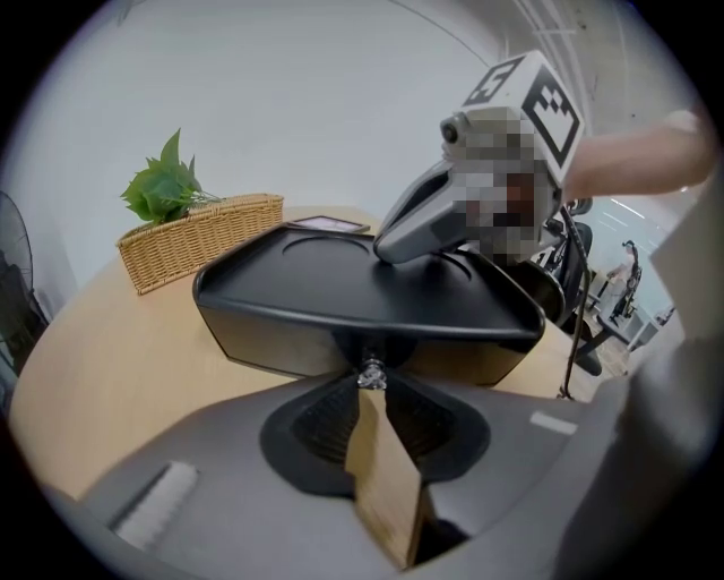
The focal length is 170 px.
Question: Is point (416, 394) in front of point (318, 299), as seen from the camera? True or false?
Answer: true

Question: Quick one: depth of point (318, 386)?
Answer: ~3.1 in

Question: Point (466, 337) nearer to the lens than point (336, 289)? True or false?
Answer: true

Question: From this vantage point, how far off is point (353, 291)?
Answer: ~4.2 in

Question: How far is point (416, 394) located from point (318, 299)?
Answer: ~2.9 in

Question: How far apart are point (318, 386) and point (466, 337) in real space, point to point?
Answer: ~3.3 in

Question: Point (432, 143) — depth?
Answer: ~32.9 in

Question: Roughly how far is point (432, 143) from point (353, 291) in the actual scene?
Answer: ~48.9 in

